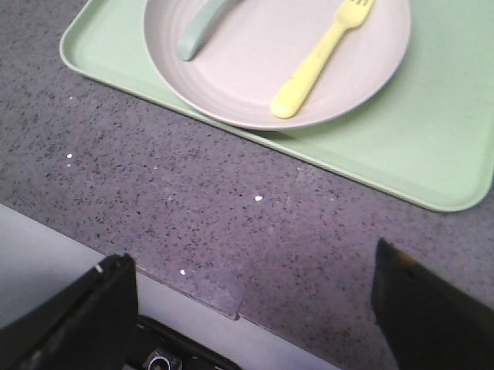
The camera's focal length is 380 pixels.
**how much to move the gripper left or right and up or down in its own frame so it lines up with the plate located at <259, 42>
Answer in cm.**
0.9 cm right, then 6.3 cm up

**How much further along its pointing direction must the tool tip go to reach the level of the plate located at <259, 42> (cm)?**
27.4 cm

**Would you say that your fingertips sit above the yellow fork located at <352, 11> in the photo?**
no

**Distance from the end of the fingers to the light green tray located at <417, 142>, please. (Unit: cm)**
23.8 cm

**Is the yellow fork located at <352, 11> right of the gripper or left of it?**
right

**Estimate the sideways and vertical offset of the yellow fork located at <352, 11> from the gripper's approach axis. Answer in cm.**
9.3 cm right, then 8.9 cm up

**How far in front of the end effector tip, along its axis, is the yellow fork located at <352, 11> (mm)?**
283 mm

